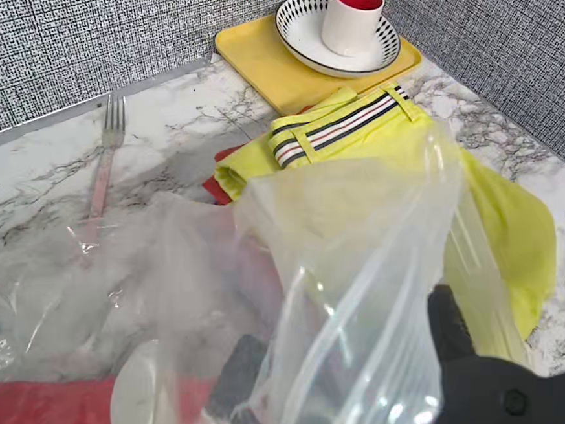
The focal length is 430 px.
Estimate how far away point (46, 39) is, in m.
0.503
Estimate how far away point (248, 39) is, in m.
0.672
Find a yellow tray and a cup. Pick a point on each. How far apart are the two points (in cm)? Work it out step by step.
Yellow tray: at (285, 81), depth ≈ 63.3 cm
Cup: at (354, 6), depth ≈ 68.1 cm
Gap in the image plane ≈ 16.3 cm
Depth gap = 68.1 - 63.3 = 4.8 cm
Straight-line distance = √(gap in the image plane² + depth gap²) = √(16.3² + 4.8²) = 17.0 cm
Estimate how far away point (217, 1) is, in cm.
63.6
